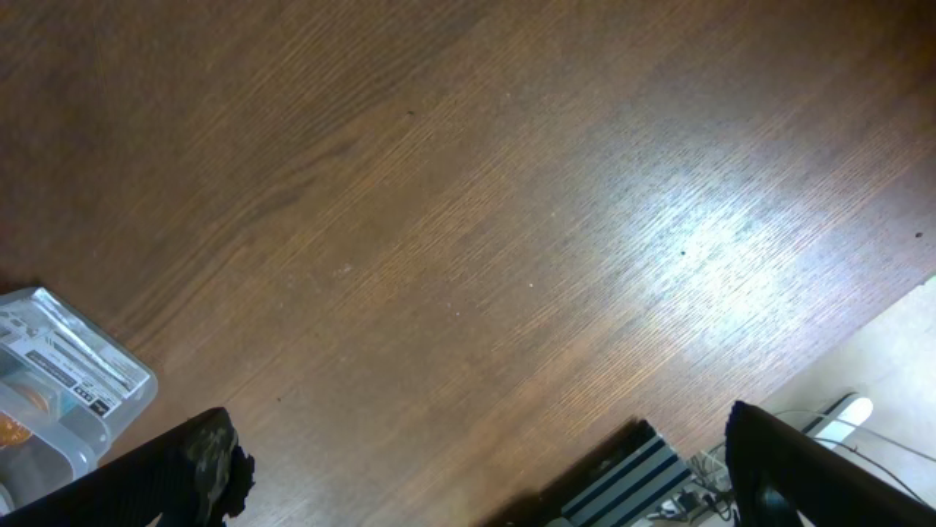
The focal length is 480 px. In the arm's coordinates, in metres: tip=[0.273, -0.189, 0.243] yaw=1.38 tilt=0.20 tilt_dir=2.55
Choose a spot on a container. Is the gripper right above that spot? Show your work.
Container: at (76, 385)
Going straight down, the gripper lands at: (437, 224)
Error right in the picture ≈ -0.225 m
Error up in the picture ≈ -0.090 m
Picture right, in the arm's axes = (cos(yaw), sin(yaw)) = (cos(1.38), sin(1.38)) = (0.190, 0.982)
Picture up, in the arm's axes = (-sin(yaw), cos(yaw)) = (-0.982, 0.190)
Move = error right × picture right + error up × picture up = -0.225 × (0.190, 0.982) + (-0.090) × (-0.982, 0.190) = (0.046, -0.238) m
Target = tip + move = (0.273, -0.189) + (0.046, -0.238) = (0.319, -0.427) m
Distance to move = √(0.046² + (-0.238)²) = 0.242 m
Lined up (within 0.02 m)? 0.242 ≥ 0.02, so no
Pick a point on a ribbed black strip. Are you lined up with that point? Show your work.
Ribbed black strip: at (595, 492)
Going straight down, the gripper lands at: (437, 224)
Error right in the picture ≈ 0.131 m
Error up in the picture ≈ -0.224 m
Picture right, in the arm's axes = (cos(yaw), sin(yaw)) = (cos(1.38), sin(1.38)) = (0.190, 0.982)
Picture up, in the arm's axes = (-sin(yaw), cos(yaw)) = (-0.982, 0.190)
Move = error right × picture right + error up × picture up = 0.131 × (0.190, 0.982) + (-0.224) × (-0.982, 0.190) = (0.245, 0.086) m
Target = tip + move = (0.273, -0.189) + (0.245, 0.086) = (0.518, -0.103) m
Distance to move = √(0.245² + 0.086²) = 0.260 m
Lined up (within 0.02 m)? 0.260 ≥ 0.02, so no
